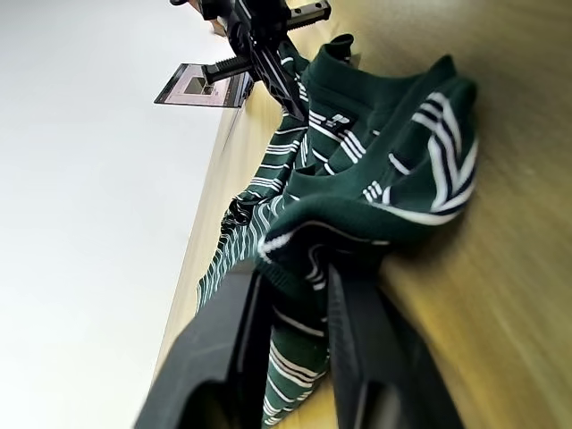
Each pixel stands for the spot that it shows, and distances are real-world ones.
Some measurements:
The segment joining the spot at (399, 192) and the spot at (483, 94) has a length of 4 centimeters.
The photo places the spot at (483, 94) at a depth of 9 centimeters.
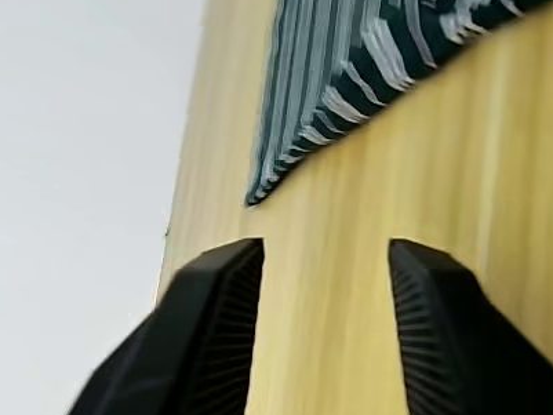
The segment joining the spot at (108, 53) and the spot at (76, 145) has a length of 16 centimeters.
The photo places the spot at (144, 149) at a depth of 72 centimeters.
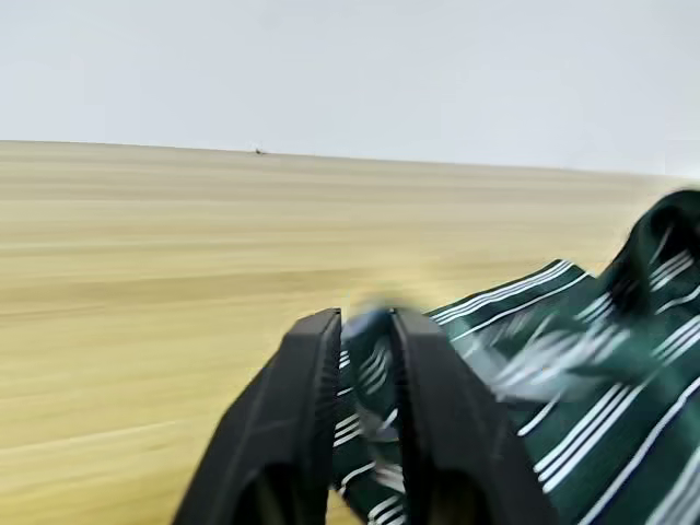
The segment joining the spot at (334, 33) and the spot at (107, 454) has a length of 54 centimeters.
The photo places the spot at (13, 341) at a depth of 18 centimeters.
